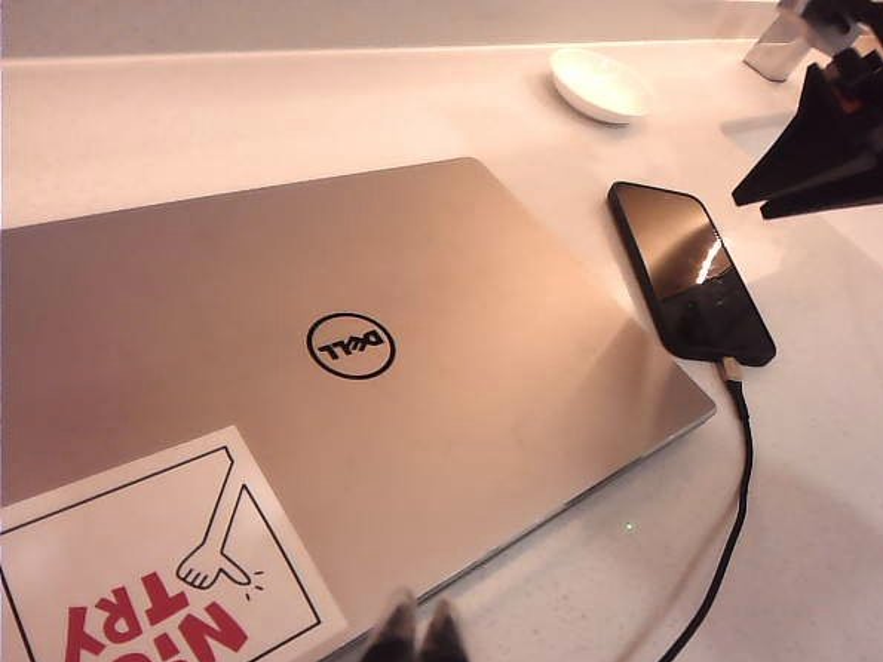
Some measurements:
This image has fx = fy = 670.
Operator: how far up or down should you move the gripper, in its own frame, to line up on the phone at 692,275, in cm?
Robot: down by 9.3 centimetres
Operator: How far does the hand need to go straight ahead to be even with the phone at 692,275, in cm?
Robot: 36.3 centimetres
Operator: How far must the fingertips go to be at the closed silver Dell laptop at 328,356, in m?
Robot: 0.218 metres
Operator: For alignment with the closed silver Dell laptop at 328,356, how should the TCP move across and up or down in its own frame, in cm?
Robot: left by 6.3 centimetres; down by 6.6 centimetres
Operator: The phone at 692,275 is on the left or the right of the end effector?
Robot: right
